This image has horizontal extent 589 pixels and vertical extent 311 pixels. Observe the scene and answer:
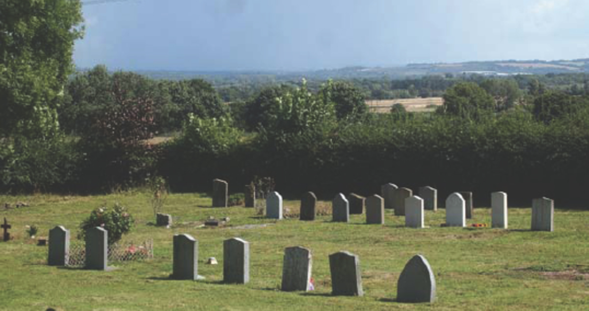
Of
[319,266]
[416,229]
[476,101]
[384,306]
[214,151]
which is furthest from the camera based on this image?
[476,101]

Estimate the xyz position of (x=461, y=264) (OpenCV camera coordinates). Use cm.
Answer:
(372, 243, 2023)

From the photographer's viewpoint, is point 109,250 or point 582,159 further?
point 582,159

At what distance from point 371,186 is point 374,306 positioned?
24.3m

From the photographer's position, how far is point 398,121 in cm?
4125

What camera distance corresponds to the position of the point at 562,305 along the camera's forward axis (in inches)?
589

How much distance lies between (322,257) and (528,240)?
6.30 meters

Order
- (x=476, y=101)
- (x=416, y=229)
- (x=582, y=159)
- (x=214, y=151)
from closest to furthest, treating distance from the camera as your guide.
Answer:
(x=416, y=229) → (x=582, y=159) → (x=214, y=151) → (x=476, y=101)

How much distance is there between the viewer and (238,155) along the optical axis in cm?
4253

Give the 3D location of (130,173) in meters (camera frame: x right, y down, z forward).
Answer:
(-7.63, 0.82, 42.28)

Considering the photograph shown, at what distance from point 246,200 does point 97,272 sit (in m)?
16.1

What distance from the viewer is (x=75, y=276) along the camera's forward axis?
19.0 m

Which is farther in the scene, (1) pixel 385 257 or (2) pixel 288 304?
(1) pixel 385 257

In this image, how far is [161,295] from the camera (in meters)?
16.4

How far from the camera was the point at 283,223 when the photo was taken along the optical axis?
1171 inches

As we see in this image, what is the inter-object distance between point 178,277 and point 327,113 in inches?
1043

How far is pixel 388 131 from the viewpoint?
39.9m

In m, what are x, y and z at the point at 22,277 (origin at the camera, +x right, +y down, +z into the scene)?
(-5.70, 2.55, 19.00)

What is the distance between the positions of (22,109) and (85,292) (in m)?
20.1

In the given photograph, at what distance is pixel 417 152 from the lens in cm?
3822

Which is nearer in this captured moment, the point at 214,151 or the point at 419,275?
the point at 419,275

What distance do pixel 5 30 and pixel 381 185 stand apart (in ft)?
56.9

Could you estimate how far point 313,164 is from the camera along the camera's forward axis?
40594mm
